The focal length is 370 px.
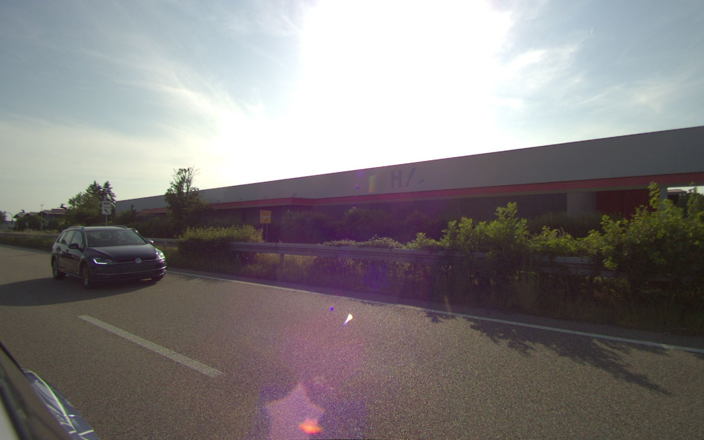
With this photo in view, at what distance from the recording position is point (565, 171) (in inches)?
1311

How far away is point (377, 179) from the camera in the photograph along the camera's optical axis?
4651 cm

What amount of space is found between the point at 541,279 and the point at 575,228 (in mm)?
21811

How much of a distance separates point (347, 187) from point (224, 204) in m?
23.6

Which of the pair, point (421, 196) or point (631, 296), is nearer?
point (631, 296)

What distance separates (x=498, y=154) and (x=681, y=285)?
1346 inches

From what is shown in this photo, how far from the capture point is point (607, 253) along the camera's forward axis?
5.87m

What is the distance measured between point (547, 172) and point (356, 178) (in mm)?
22776

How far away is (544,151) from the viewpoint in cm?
3442

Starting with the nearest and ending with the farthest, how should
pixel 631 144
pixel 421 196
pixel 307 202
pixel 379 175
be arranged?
pixel 631 144 < pixel 421 196 < pixel 379 175 < pixel 307 202

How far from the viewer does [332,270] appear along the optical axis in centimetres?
949

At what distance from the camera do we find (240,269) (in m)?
10.8

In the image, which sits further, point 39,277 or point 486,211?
point 486,211

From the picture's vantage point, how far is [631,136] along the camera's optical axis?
30.3 meters

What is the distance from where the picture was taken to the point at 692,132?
28.0m

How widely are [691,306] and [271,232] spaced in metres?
41.7

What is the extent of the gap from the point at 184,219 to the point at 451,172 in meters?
43.9

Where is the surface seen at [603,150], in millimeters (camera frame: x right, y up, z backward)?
(22102, 5748, -31479)

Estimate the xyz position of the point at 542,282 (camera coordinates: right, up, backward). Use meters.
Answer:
(3.32, -1.04, -6.21)

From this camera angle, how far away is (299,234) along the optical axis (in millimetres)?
40815

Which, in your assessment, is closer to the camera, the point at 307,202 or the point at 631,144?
the point at 631,144

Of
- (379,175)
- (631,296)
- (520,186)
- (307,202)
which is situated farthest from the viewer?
(307,202)

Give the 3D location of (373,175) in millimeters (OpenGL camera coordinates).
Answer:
(3431, 5446, -46866)
